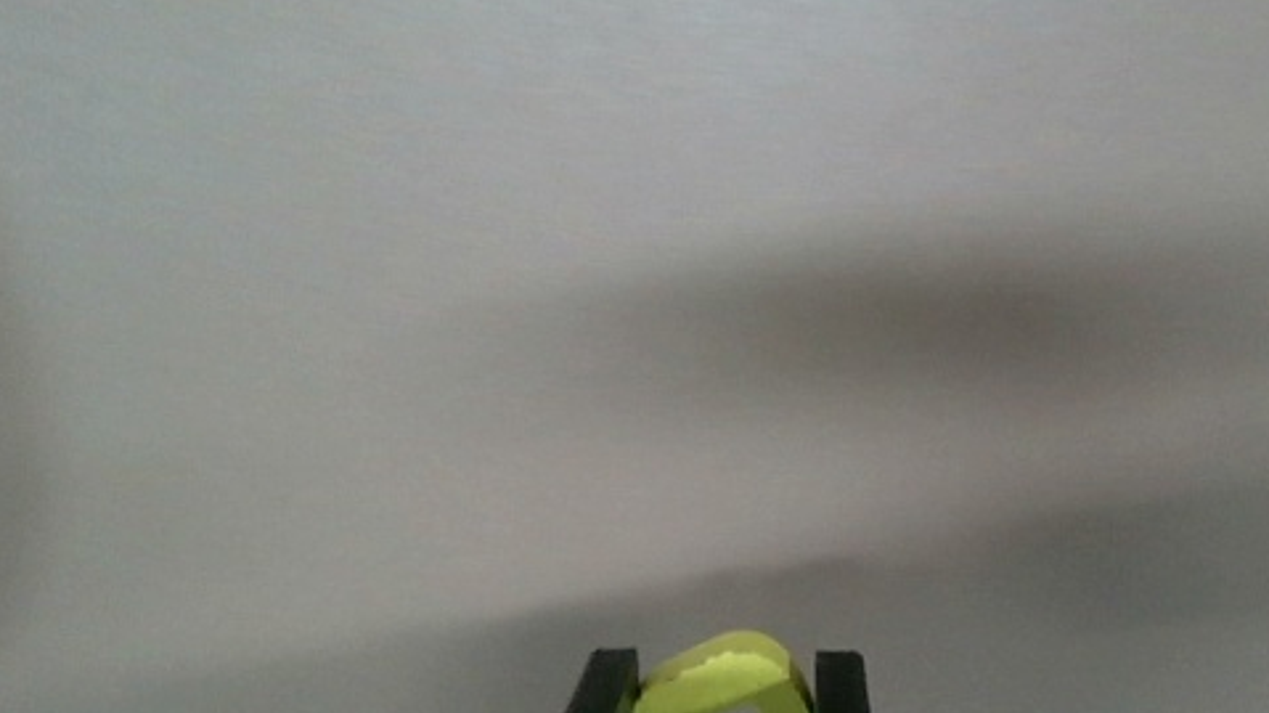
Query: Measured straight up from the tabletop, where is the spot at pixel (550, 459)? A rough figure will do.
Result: Approximately 0.00 metres.
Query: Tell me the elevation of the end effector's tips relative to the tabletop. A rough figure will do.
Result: Approximately 0.05 metres.
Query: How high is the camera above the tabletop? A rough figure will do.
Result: Approximately 0.19 metres.
